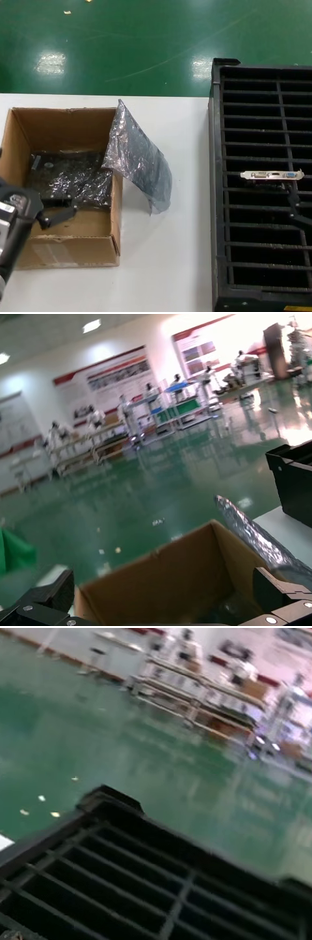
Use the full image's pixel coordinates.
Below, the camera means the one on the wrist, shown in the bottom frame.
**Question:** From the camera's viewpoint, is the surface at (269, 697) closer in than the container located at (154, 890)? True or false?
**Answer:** False

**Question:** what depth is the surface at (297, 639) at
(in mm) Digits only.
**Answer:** 6167

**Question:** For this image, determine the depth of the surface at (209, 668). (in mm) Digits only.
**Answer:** 6548

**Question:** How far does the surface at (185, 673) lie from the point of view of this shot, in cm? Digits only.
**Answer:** 640.1

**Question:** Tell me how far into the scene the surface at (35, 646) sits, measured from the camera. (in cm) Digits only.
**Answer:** 704.8

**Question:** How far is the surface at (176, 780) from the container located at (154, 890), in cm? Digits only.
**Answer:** 353.9

